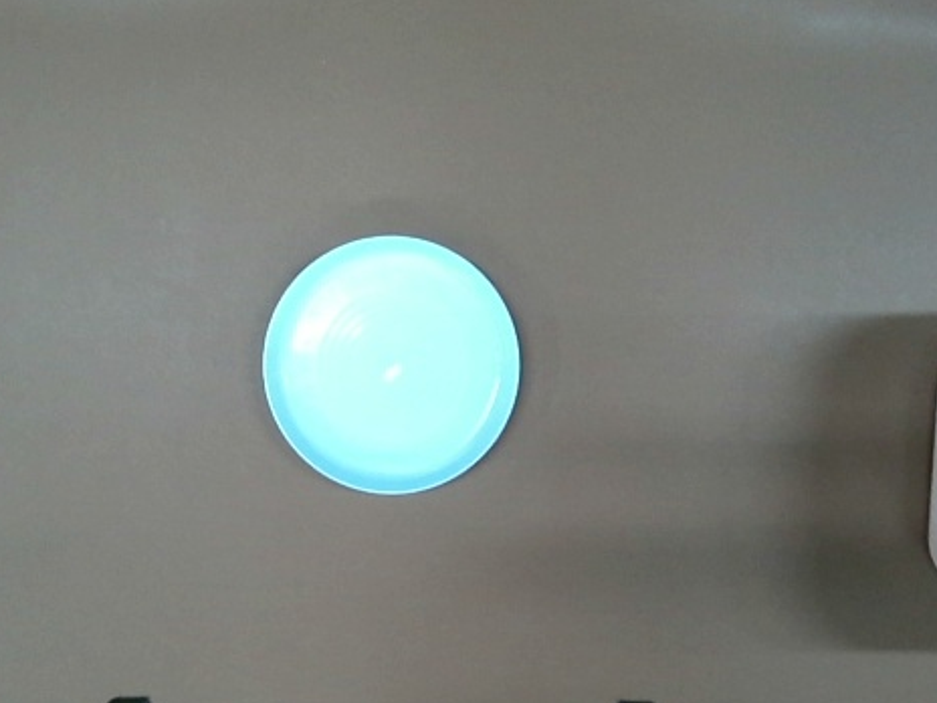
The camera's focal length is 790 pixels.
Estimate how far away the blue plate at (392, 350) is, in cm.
57.4
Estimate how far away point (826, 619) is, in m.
0.601
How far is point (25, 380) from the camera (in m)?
0.587
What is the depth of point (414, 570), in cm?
59.9
